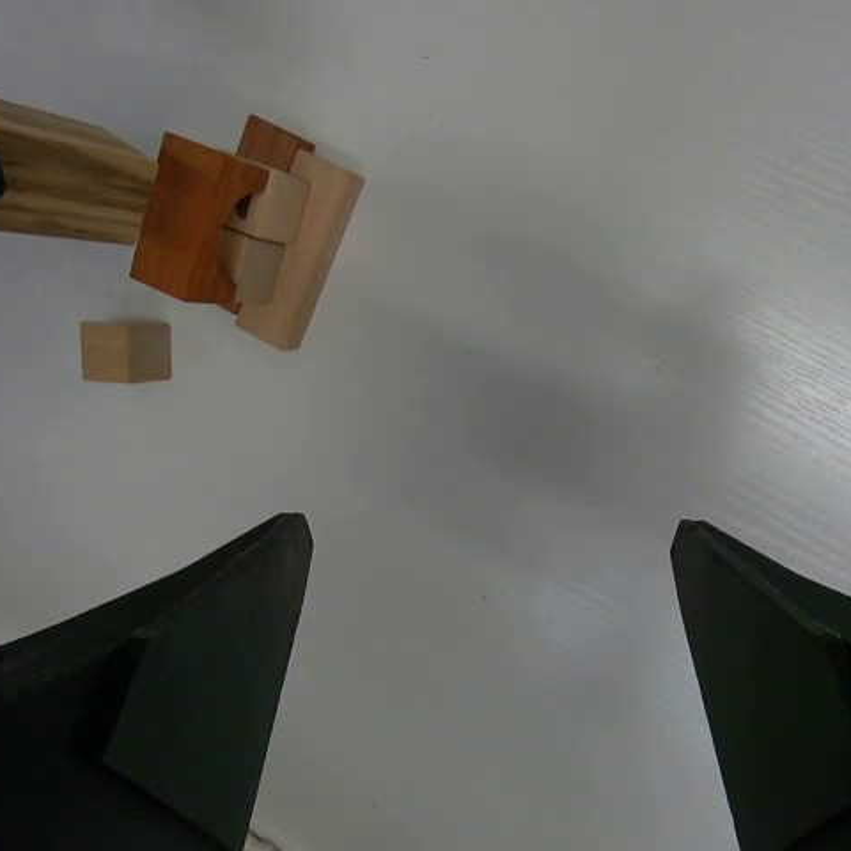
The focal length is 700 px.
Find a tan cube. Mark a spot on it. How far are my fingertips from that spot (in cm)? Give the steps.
Where the fingertips would meet: at (485, 535), depth ≈ 14.9 cm
Tan cube: at (121, 353), depth ≈ 33.9 cm
Ahead = object depth - fingertip depth = 33.9 - 14.9 = 19.0 cm
Right of the fingertips ≈ -18.2 cm
Down from the fingertips ≈ -6.1 cm
Distance = √(ahead² + right² + down²) = √(19.0² + (-18.2)² + (-6.1)²) = 27.0 cm
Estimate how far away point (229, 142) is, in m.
0.34
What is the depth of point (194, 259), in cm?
27.2
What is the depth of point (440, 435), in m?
0.33
